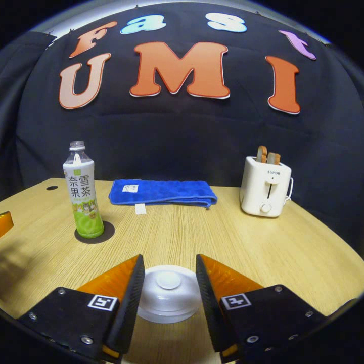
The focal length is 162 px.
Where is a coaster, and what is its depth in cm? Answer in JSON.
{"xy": [107, 233], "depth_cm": 34.2}
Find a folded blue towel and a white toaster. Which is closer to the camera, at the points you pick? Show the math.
Folded blue towel: at (162, 192), depth ≈ 55.5 cm
White toaster: at (265, 186), depth ≈ 40.7 cm
Depths: 40.7 < 55.5
Answer: white toaster
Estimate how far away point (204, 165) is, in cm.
65.4
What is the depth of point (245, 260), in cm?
26.4
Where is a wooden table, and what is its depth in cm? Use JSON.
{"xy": [257, 247], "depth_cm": 29.7}
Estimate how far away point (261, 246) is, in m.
0.299
